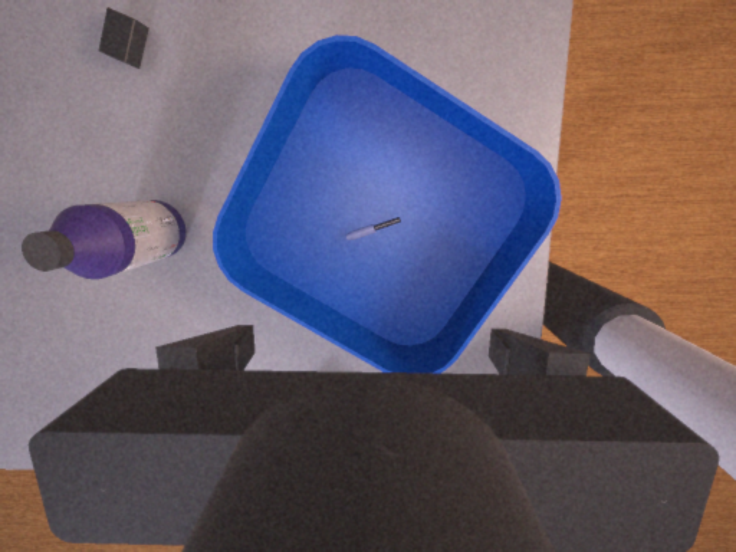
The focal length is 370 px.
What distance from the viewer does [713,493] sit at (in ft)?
4.851

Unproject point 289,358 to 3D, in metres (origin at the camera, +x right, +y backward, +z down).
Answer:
(-0.096, -0.457, 0.101)

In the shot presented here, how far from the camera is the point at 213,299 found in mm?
443

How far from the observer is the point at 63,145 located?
0.409 metres

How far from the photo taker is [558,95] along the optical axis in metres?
0.374

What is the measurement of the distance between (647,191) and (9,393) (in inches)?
63.94

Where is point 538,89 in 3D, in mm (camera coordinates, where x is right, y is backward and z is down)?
(170, -373, -186)

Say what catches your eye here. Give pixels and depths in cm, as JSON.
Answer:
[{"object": "bin", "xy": [374, 170], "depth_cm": 39.6}, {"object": "block", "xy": [122, 38], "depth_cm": 35.9}, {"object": "bottle", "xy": [107, 237], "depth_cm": 31.4}, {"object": "plug", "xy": [371, 229], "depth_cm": 40.1}]

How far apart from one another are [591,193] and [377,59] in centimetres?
116.8

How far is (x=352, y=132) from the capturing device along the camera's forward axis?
0.388 meters

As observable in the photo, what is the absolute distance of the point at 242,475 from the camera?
0.174 feet

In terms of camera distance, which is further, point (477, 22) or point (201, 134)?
point (201, 134)

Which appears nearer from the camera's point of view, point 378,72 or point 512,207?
point 378,72

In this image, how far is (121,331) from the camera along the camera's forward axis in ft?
1.506

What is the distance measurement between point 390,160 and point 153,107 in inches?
10.12

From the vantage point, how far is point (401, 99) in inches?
14.91

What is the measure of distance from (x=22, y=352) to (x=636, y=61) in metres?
1.603

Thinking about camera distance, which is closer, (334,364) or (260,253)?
(260,253)
